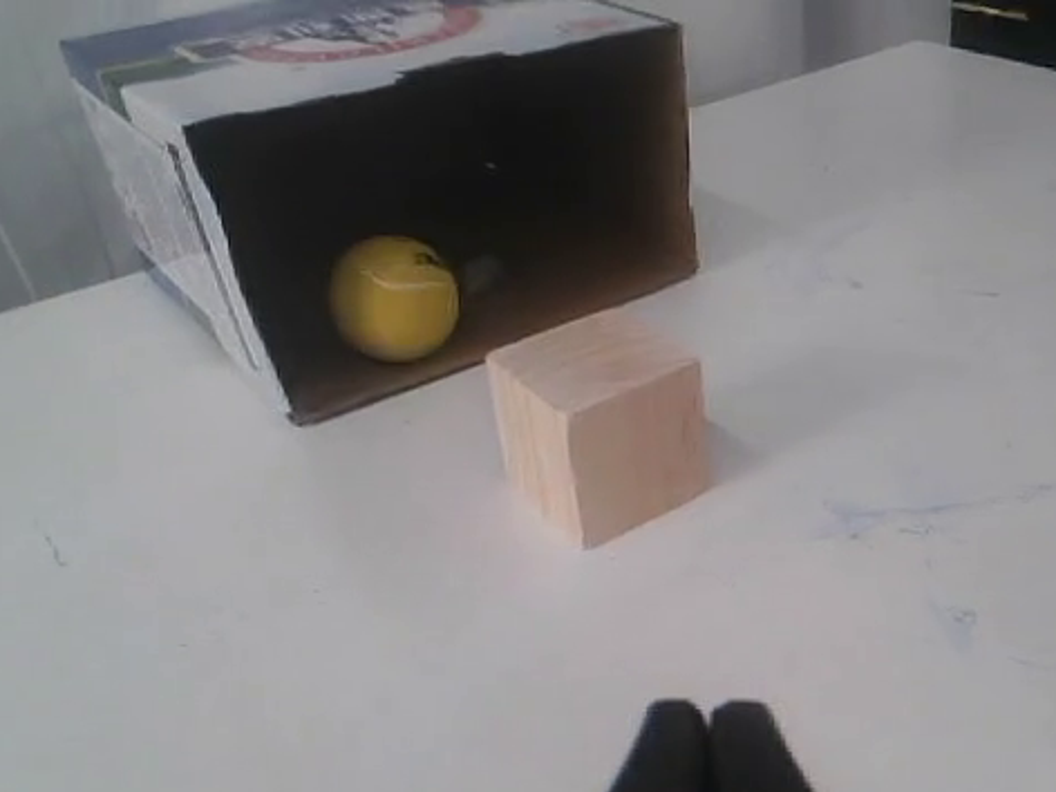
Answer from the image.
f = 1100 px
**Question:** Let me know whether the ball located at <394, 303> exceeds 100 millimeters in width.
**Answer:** nope

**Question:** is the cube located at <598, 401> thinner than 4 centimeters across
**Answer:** nope

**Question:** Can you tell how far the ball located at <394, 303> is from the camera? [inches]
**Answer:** approx. 19.4 inches

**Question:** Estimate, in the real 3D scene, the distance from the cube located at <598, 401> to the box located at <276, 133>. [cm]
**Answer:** approx. 17.7 centimeters

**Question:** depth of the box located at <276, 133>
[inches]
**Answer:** approx. 17.1 inches

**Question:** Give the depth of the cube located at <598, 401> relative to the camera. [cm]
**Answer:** approx. 38.6 centimeters

